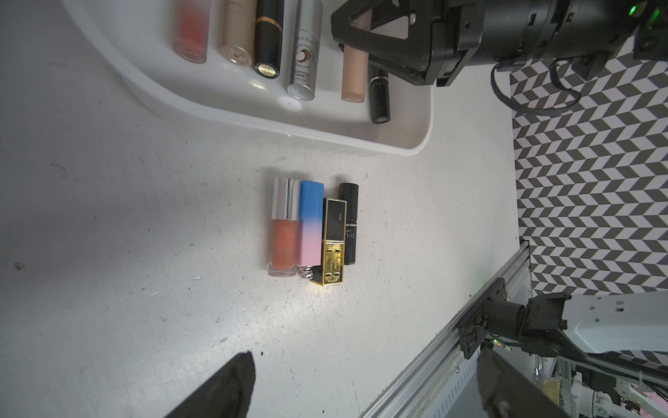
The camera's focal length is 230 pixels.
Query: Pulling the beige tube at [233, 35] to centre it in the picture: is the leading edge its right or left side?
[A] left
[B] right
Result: B
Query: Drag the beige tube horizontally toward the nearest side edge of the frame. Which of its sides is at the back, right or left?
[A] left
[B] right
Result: B
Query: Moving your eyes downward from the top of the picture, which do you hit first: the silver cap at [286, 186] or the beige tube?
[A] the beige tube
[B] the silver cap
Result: A
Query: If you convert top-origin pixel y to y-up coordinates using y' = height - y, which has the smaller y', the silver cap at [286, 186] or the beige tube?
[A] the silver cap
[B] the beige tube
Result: A
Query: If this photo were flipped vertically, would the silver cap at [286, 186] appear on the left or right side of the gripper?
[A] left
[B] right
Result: A
